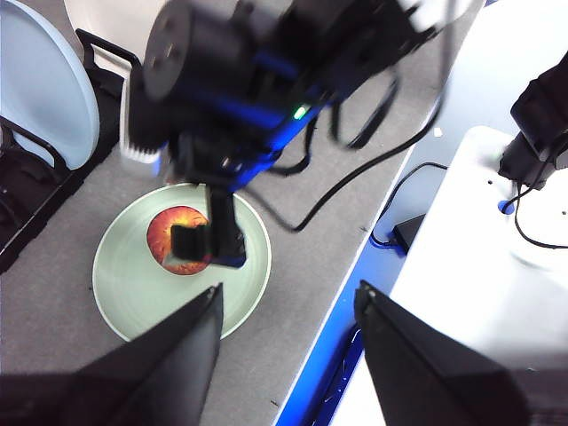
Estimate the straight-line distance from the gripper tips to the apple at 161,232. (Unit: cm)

The separation between the fingertips and the apple at 161,232 measures 33.5 cm.

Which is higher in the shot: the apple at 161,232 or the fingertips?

In the shot, the apple at 161,232 appears higher than the fingertips.

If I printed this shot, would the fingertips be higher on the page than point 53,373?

Yes.

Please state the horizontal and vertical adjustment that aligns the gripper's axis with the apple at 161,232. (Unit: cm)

To center the apple at 161,232 on the tool axis, the gripper moves 13.9 cm left and 9.8 cm down.

